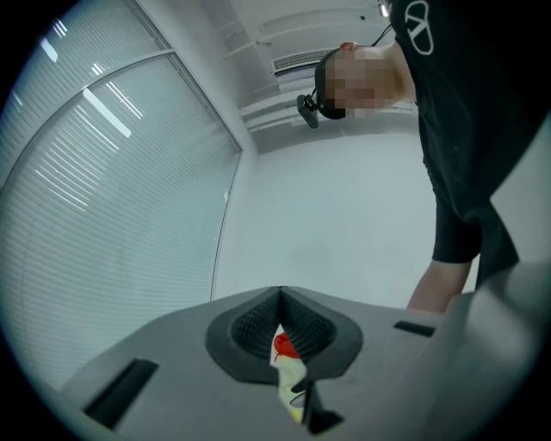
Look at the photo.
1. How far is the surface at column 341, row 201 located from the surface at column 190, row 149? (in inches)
around 45.3 in
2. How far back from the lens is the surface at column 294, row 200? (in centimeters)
around 111.8 cm
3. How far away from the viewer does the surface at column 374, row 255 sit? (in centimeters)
around 73.3 cm
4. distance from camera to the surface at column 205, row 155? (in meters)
around 0.809 m
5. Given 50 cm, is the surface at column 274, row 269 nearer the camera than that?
no
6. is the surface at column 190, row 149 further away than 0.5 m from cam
yes
